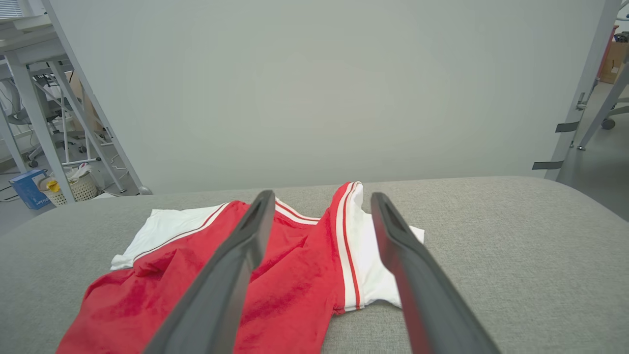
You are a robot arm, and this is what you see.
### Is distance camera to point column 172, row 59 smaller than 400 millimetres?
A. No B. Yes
A.

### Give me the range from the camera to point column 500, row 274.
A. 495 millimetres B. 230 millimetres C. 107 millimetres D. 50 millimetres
B.

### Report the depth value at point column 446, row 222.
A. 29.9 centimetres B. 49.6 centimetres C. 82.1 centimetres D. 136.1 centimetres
A.

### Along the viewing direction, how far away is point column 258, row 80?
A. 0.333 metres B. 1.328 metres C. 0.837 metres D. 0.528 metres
D.

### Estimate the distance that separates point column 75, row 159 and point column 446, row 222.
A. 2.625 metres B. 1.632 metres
A.

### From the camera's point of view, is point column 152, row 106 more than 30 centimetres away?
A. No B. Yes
B.

